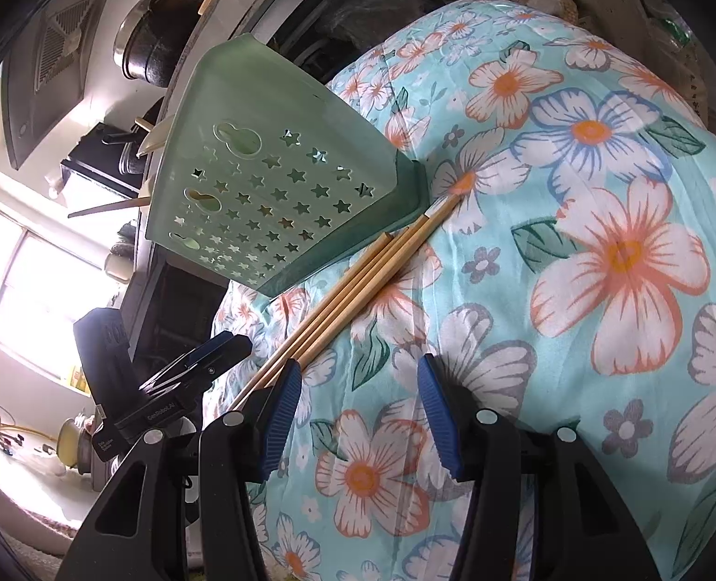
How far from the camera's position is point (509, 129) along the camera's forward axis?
111mm

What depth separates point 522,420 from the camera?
0.246 ft

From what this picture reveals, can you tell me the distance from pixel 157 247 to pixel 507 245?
3.392 feet

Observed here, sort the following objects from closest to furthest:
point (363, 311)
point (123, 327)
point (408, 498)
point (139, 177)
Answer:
point (408, 498)
point (363, 311)
point (123, 327)
point (139, 177)

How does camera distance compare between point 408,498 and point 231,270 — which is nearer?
point 408,498

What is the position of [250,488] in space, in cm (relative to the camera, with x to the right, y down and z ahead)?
(-8.5, 15.7, 17.5)

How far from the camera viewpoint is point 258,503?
16.0 centimetres

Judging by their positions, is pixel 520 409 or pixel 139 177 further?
pixel 139 177

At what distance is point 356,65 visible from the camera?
0.297m

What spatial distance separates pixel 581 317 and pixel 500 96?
0.128 metres

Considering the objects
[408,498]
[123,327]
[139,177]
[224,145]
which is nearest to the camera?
[408,498]

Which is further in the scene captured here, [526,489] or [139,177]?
[139,177]

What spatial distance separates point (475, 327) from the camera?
104 mm

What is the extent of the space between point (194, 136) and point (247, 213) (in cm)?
6.4

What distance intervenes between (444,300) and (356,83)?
1.005 ft

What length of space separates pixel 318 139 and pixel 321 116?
1.2cm

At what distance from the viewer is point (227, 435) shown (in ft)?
0.218

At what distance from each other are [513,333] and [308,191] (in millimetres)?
125

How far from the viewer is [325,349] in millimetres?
174

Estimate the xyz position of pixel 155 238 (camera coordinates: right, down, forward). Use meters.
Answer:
(-0.170, -0.044, 0.193)

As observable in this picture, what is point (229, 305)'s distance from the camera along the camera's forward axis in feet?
1.142

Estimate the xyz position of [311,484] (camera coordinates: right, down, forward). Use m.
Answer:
(-0.027, 0.110, 0.134)

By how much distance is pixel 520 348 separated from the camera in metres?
0.086
